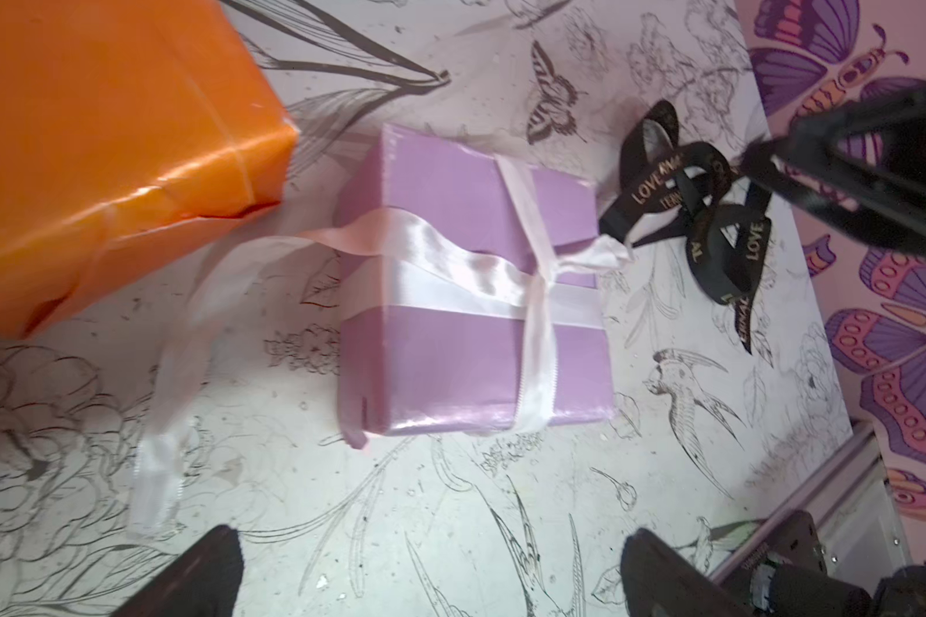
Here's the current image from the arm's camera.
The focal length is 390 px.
Alignment to the pale ribbon at pixel (456, 270), two components please: lateral and vertical. Reply in plain English.

1 centimetre right and 3 centimetres up.

Calculate the gripper-frame translation, excluding approach, that aligns the gripper with the black ribbon at pixel (697, 210). Reply in plain English.

You'd go 27 centimetres right and 1 centimetre up.

Still short of the pale ribbon at pixel (456, 270) after the jaws advance 19 centimetres straight ahead? (yes/no)

No

Give the along-axis distance from the fingertip plane to the black ribbon at pixel (697, 210). Reply in plain English.

Looks like 34 centimetres.

